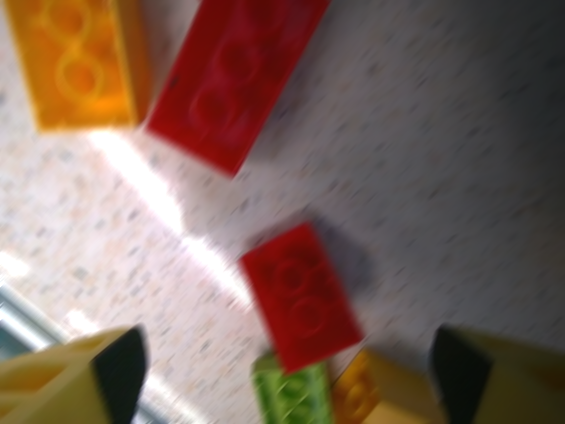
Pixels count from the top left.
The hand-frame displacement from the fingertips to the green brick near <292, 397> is 0.2 cm right, 7.3 cm down and 3.6 cm forward.
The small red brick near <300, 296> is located 3.9 cm from the end effector's fingertips.
